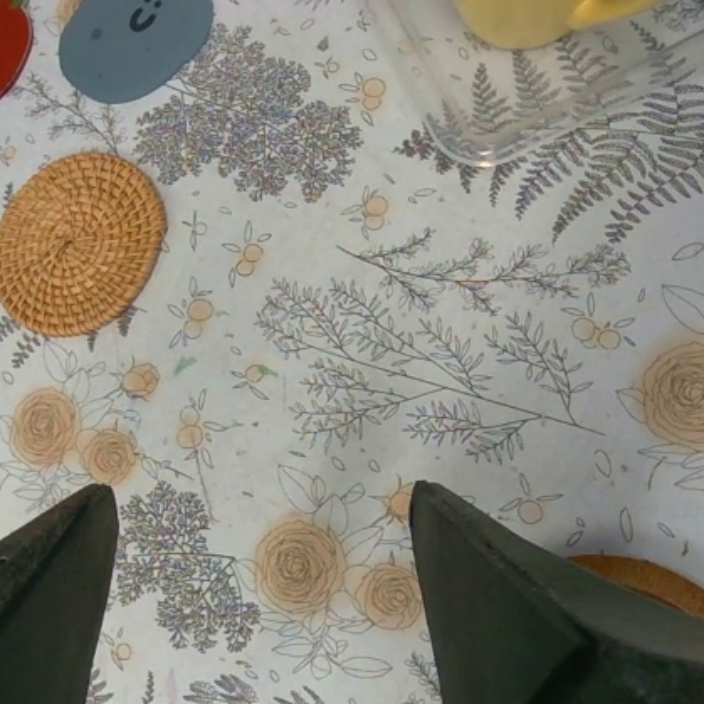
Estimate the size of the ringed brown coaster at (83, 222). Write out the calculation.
Real span: about 9.9 cm
Edge pixels: (34, 330), (120, 158)
Span in the image = sqrt((120 - 34)^2 + (330 - 158)^2) = 192 px
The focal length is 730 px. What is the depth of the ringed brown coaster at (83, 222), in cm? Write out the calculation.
Depth = focal length * real span / span in the image = 730 * 9.9 / 192 = 37.6 cm
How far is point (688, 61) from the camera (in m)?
0.298
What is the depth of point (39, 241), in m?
0.378
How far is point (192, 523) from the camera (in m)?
0.330
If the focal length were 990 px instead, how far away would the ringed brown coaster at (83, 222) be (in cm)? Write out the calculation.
Depth = focal length * real span / span in the image = 990 * 9.9 / 192 = 51.0 cm
